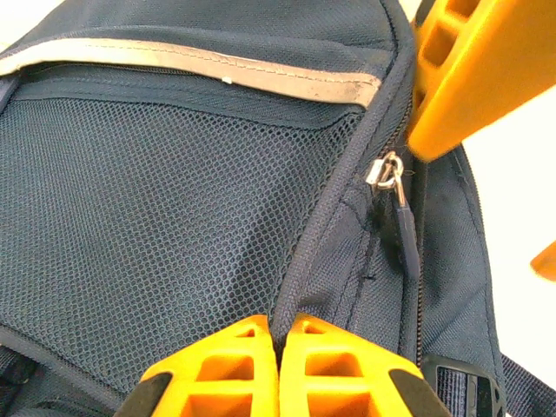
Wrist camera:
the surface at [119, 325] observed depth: 11 cm.
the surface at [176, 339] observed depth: 11 cm.
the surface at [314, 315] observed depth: 9 cm.
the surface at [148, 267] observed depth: 12 cm.
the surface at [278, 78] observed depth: 11 cm.
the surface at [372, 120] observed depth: 9 cm.
